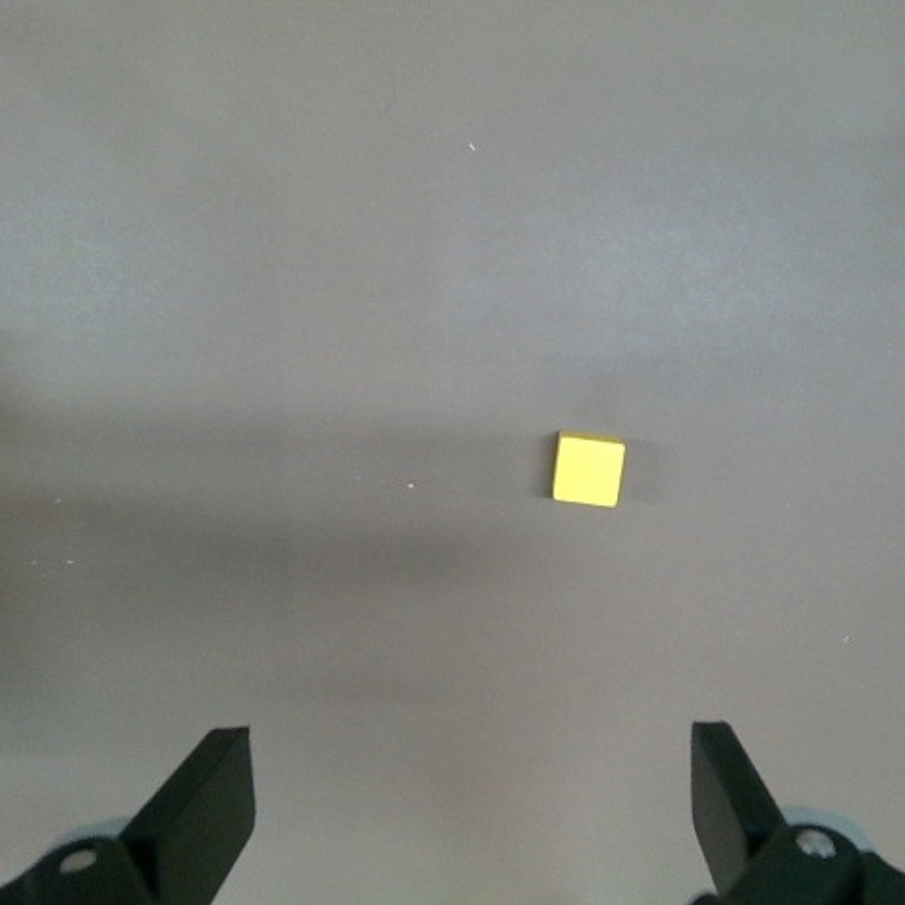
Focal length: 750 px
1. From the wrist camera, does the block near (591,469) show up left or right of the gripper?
right
